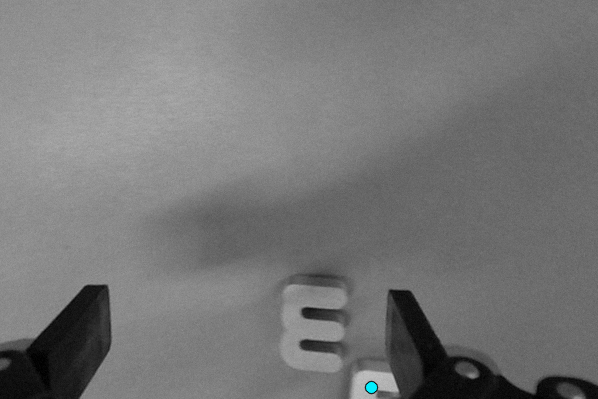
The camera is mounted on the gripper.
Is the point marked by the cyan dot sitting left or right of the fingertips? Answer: It's right for the point marked by the cyan dot.
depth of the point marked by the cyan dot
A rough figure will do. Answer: Its depth is about 18 centimetres.
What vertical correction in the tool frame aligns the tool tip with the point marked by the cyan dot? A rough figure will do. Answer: Go 4 centimetres down.
